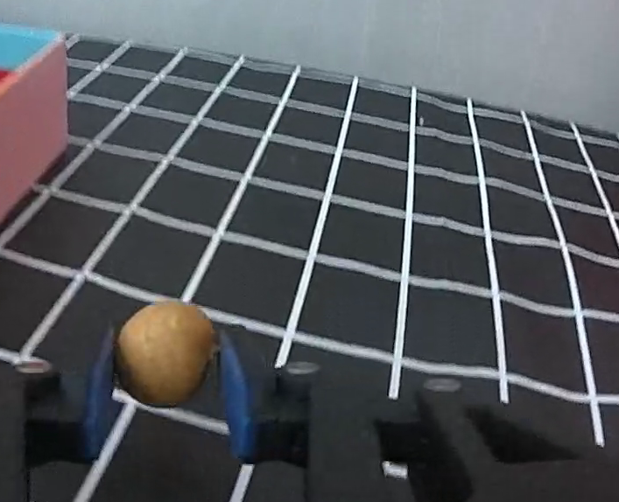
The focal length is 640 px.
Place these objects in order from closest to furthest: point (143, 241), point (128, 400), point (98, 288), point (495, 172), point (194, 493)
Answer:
point (194, 493) < point (128, 400) < point (98, 288) < point (143, 241) < point (495, 172)

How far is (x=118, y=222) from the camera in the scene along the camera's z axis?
25.6cm

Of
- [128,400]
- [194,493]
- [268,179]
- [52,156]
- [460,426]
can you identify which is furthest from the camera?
[268,179]

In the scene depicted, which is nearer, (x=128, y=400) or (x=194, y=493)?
(x=194, y=493)

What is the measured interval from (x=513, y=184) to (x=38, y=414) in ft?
0.97

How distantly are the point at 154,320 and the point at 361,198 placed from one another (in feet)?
0.61

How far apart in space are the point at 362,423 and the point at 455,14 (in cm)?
39.3

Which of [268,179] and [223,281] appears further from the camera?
[268,179]

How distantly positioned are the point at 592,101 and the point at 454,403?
41.6 cm

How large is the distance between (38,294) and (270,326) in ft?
0.27

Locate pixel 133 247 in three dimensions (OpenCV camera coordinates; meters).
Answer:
(-0.067, -0.001, 0.245)

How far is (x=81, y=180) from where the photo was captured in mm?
275

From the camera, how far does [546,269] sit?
0.28m

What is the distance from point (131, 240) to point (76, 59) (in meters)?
0.20

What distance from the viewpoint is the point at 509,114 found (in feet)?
1.36

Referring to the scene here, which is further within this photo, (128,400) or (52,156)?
(52,156)

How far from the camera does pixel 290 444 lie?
9.8 centimetres

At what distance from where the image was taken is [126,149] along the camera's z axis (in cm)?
30.4

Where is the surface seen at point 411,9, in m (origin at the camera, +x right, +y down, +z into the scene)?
(0.074, -0.162, 0.422)

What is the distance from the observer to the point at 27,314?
20.6 cm

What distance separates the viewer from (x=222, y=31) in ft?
1.47

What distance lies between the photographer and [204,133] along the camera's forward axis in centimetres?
32.8

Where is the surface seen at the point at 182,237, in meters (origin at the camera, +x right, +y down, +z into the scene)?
(-0.050, -0.005, 0.256)
